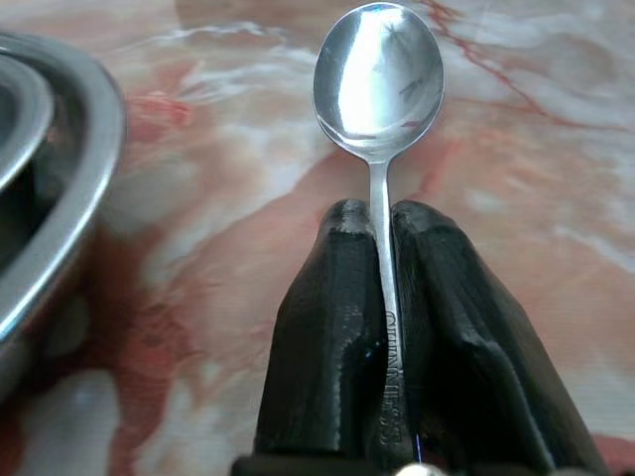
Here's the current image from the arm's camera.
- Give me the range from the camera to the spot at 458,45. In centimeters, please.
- 21.6cm from the camera.
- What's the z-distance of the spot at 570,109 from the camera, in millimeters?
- Roughly 174mm.
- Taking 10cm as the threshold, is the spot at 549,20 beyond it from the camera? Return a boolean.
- True
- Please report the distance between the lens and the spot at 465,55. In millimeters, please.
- The depth is 209mm.
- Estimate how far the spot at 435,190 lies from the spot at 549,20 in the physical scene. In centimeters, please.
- Estimated: 17.0cm.
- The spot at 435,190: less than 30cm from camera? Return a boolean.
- True
